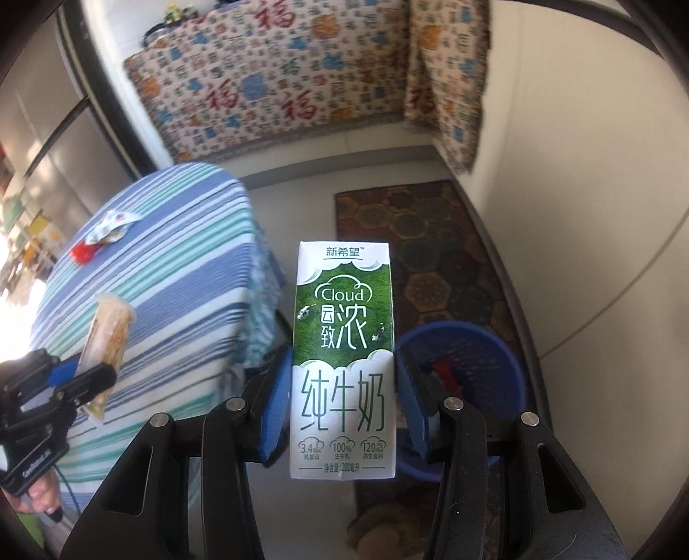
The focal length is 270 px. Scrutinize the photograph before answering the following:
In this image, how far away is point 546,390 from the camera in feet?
1.479

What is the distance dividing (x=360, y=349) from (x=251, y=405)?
0.160 feet

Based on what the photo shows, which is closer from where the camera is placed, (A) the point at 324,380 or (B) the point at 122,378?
(A) the point at 324,380

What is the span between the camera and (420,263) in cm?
76.8

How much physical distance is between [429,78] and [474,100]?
0.206 m

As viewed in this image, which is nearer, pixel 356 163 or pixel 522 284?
pixel 522 284

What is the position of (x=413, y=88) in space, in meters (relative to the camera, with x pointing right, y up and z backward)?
(0.230, 0.632, -0.660)

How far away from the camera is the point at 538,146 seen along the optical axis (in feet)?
1.178

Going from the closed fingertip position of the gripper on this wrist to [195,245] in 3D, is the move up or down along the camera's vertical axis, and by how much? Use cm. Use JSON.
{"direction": "up", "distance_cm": 8.5}

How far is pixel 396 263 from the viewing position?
0.783 metres

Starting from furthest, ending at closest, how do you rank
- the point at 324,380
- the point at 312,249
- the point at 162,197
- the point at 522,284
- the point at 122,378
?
the point at 522,284 → the point at 162,197 → the point at 122,378 → the point at 312,249 → the point at 324,380

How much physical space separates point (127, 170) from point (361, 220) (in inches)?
38.88

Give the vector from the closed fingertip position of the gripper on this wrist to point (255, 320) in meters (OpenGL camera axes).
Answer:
(-0.086, 0.002, -0.123)

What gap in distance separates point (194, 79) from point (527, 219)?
41.38 inches

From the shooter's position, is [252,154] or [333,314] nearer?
[333,314]

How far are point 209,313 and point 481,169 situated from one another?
2.418 ft

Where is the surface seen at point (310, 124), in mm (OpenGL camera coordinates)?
(-110, 573, -818)

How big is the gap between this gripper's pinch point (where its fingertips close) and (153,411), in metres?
0.197

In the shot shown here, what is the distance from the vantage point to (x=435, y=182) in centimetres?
96.6

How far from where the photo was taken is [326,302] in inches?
4.35

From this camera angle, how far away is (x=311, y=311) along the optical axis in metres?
0.109

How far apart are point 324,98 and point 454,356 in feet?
2.813

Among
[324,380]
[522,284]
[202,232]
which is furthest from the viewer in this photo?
[522,284]

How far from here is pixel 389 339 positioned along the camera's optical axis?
0.109 metres

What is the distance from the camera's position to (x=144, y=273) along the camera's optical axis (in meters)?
0.272

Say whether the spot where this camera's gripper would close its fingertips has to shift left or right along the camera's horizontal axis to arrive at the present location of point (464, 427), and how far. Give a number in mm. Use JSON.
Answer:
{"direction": "right", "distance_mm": 34}

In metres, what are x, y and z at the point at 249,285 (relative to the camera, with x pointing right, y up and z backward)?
(-0.087, 0.000, -0.242)
